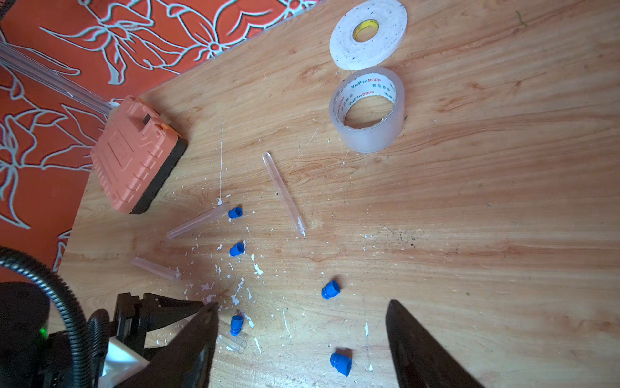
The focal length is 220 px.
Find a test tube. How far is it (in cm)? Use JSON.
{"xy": [289, 205], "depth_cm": 33.1}
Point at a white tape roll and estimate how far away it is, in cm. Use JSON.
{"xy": [375, 81], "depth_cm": 29.7}
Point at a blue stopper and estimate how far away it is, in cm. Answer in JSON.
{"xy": [330, 290], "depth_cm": 26.2}
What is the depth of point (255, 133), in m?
0.412
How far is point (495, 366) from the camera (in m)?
0.195
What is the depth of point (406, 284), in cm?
24.1
